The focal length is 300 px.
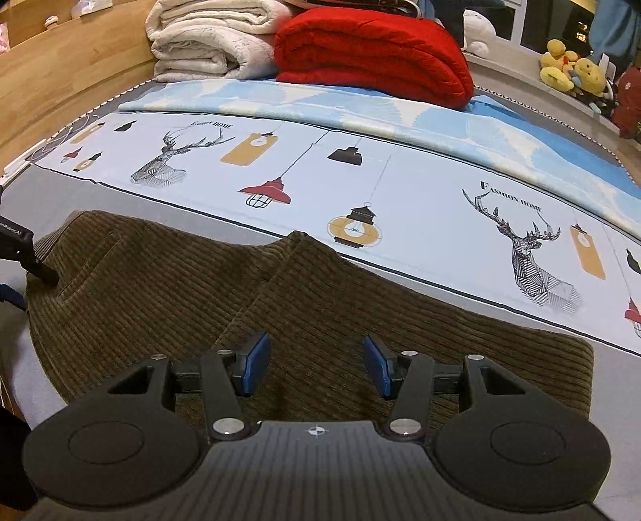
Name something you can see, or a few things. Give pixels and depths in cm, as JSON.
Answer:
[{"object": "folded red blanket", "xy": [373, 52], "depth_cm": 62.3}, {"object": "white blanket", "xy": [208, 40], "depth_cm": 70.4}, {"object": "printed light-blue cloth", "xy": [374, 120], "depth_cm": 58.4}]

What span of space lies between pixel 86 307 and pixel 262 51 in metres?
0.86

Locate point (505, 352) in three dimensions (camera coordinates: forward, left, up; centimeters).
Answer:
(19.9, -15.0, -6.6)

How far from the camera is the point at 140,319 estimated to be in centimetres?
24.3

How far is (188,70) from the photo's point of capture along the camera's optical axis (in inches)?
32.97

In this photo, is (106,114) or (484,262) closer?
(484,262)

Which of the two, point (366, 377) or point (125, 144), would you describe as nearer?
point (366, 377)

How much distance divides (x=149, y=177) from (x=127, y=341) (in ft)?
1.08

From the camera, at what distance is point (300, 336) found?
0.749ft

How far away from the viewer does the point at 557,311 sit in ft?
0.90

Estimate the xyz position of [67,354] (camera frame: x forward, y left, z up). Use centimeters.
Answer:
(20.5, 24.2, -8.2)

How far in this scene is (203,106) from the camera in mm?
644

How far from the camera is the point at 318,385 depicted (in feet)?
0.68

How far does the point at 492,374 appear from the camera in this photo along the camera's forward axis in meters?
0.08

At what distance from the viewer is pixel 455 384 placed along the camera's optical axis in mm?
87

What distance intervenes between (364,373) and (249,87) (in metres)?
0.84

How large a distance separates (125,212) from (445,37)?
0.91 m

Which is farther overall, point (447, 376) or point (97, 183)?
point (97, 183)
